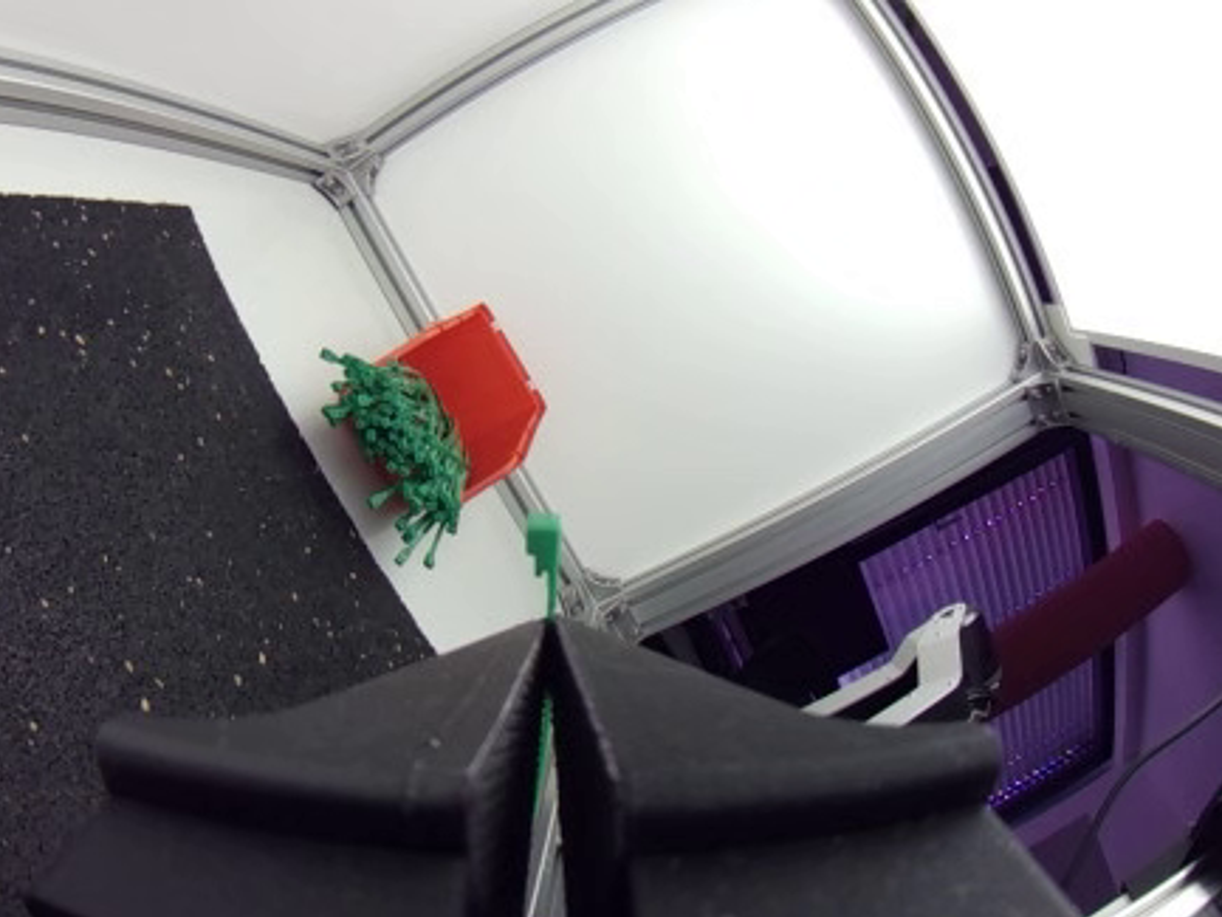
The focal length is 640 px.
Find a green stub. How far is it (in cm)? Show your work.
Location: (388, 404)
Endpoints: (359, 358), (443, 531)
Apparent span = √((443 - 359)² + (531 - 358)²) = 192 px
True span ≈ 14.4 cm
Depth = focal length · true span / apparent span = 640 · 14.4 / 192 = 48.0 cm
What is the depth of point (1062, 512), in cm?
227.7
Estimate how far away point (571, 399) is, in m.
0.84
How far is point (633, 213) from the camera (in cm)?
76.1
